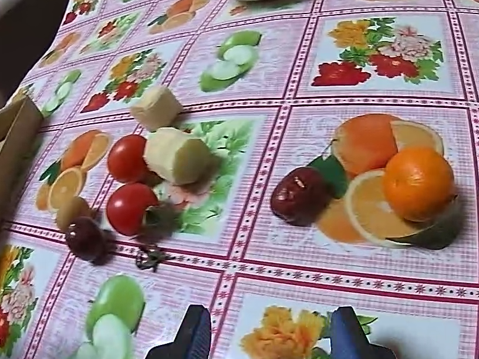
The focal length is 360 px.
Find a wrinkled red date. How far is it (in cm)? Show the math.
Location: (301, 196)
Edges: (281, 219), (319, 173)
Size in pixels = sqrt((319 - 281)^2 + (219 - 173)^2) = 60 px
True size: about 3.0 cm
Distance = focal length * true size / size in pixels = 360 * 3.0 / 60 = 18.0 cm
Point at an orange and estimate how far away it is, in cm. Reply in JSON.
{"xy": [418, 175], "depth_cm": 14.3}
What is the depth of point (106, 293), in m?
0.20
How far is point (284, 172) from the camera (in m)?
0.20
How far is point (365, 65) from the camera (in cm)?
23.5
